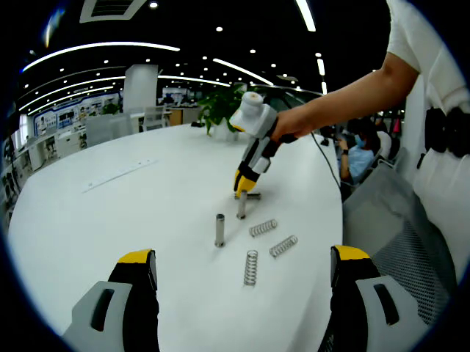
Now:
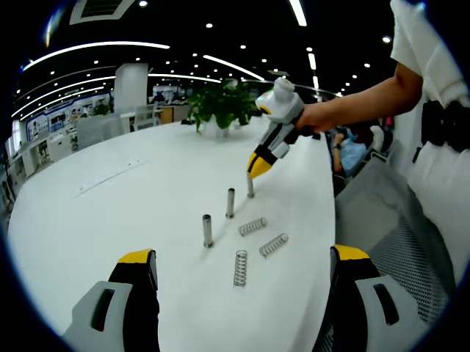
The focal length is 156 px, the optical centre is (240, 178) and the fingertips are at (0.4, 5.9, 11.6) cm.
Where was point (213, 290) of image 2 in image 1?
[222, 289]
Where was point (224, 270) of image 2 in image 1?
[234, 270]
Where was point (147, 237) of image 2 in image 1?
[154, 236]
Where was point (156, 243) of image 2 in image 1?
[162, 242]
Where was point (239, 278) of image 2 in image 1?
[249, 278]
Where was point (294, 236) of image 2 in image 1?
[302, 238]
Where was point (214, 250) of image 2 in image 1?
[225, 250]
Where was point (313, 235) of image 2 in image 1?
[320, 238]
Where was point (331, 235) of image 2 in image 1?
[339, 239]
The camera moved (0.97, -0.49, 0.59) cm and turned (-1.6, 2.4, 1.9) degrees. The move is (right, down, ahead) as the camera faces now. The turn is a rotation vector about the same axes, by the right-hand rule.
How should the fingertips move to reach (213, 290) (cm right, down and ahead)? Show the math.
Same point in image 1: (222, 289)
Lens distortion: too large to triangulate
Depth by eye ≈ 15.9 cm
Right of the camera ≈ -3.5 cm
Down from the camera ≈ 14.3 cm
Offset = (right, down, depth) − fingertips = (-3.5, 14.3, 15.9) − (0.4, 5.9, 11.6) = (-3.9, 8.4, 4.3) cm
If I closed now, would that point be between the fingertips? no
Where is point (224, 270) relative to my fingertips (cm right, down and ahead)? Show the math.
Same point in image 1: (234, 270)
Lens distortion: too large to triangulate
Depth by eye ≈ 18.8 cm
Right of the camera ≈ -2.3 cm
Down from the camera ≈ 12.8 cm
Offset = (right, down, depth) − fingertips = (-2.3, 12.8, 18.8) − (0.4, 5.9, 11.6) = (-2.7, 6.9, 7.2) cm
If I closed now, would that point be between the fingertips? no
